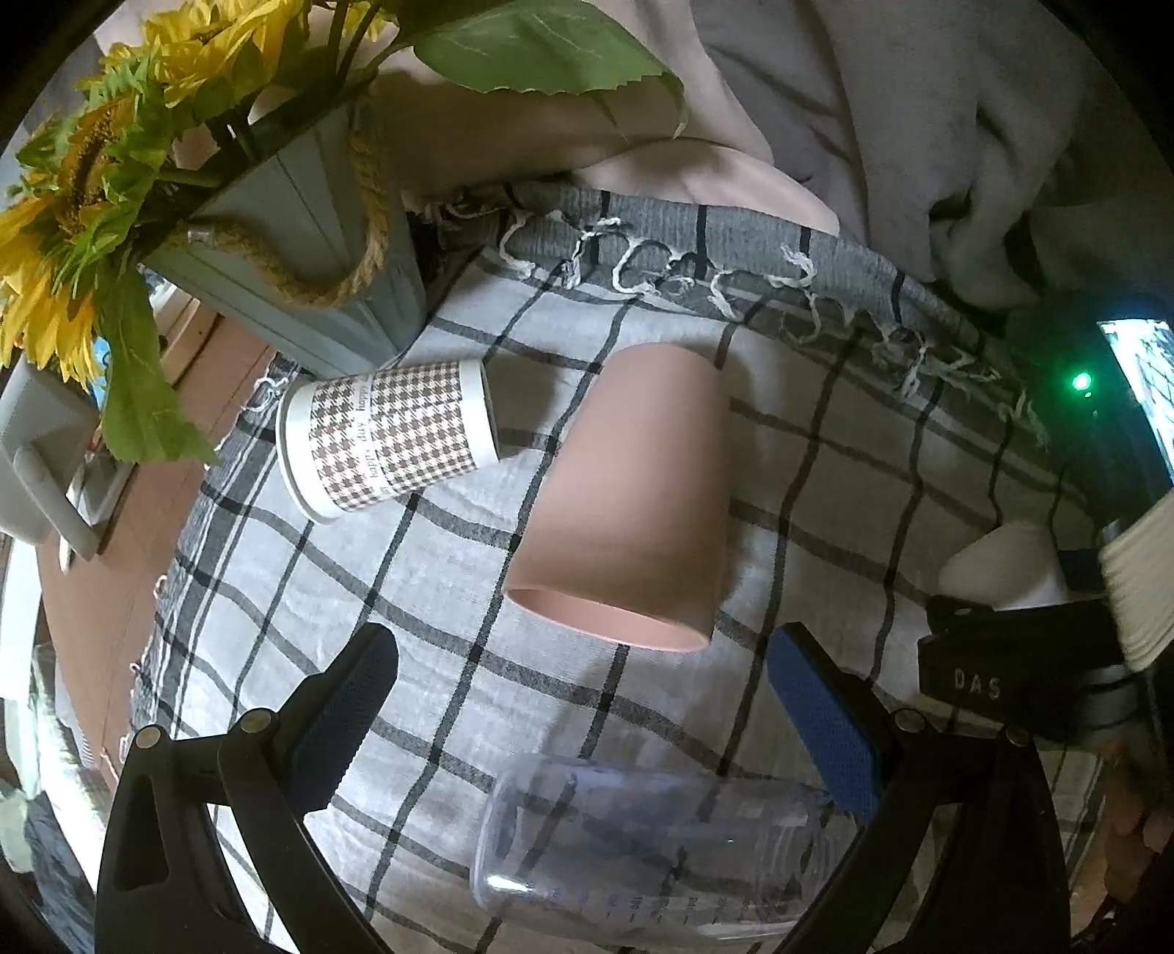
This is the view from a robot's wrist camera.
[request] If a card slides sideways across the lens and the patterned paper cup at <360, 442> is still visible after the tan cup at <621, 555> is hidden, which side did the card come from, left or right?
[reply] right
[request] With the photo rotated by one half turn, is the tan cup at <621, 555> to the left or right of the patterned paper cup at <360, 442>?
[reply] left
